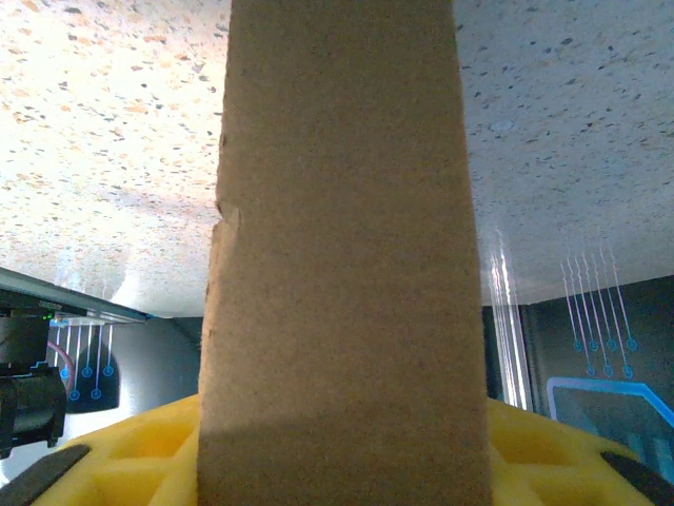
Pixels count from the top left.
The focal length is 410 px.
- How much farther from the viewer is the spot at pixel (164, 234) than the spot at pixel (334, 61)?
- 17.9 centimeters
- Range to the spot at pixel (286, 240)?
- 6.2 centimeters
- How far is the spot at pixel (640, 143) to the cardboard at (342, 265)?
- 16.1 centimeters
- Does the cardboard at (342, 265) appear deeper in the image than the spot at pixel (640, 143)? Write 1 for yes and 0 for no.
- 0
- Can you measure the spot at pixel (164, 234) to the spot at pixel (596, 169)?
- 23.0 centimeters
